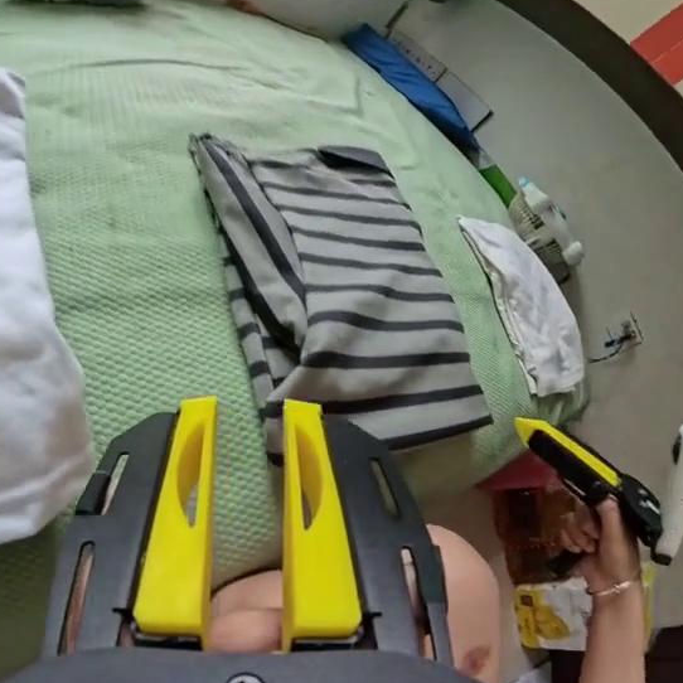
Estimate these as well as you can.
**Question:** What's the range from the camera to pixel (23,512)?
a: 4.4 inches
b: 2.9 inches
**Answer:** a

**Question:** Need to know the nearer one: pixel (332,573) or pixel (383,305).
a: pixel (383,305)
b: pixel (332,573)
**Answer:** b

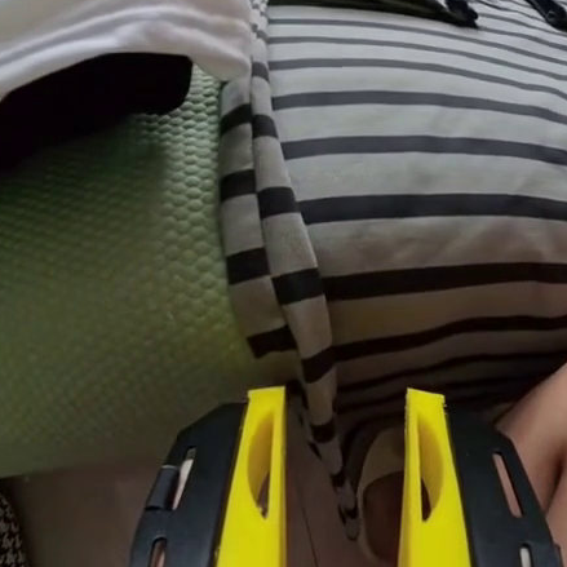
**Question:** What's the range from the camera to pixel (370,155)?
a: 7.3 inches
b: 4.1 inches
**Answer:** a

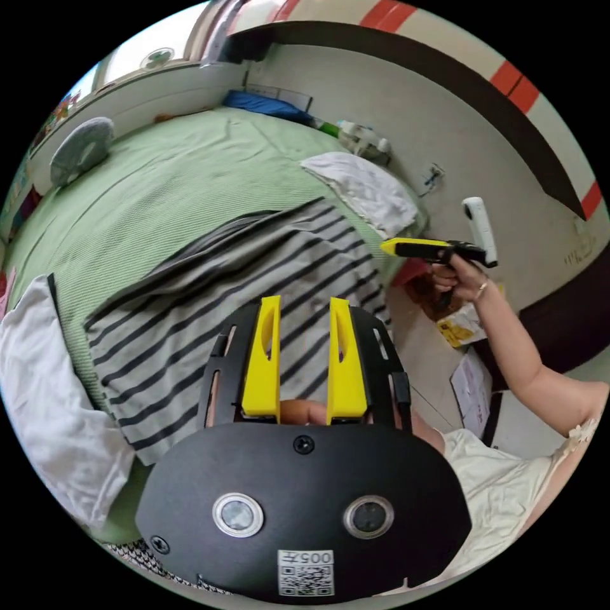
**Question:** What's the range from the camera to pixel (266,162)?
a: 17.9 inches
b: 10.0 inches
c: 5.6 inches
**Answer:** a

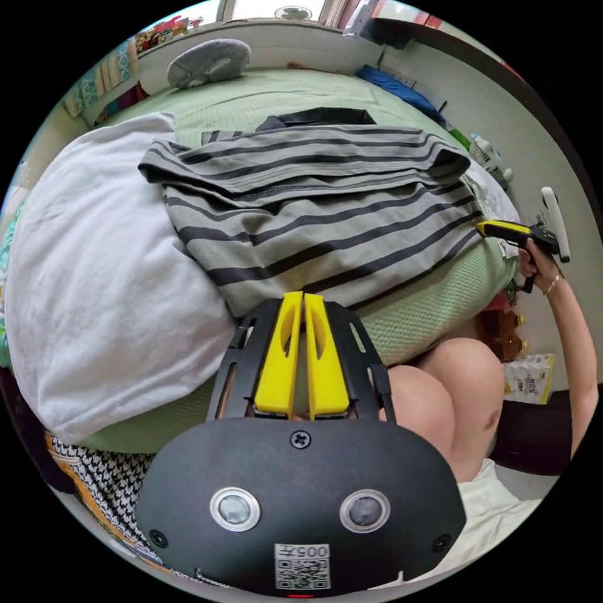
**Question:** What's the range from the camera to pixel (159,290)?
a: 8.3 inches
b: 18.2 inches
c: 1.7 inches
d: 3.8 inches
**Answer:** d

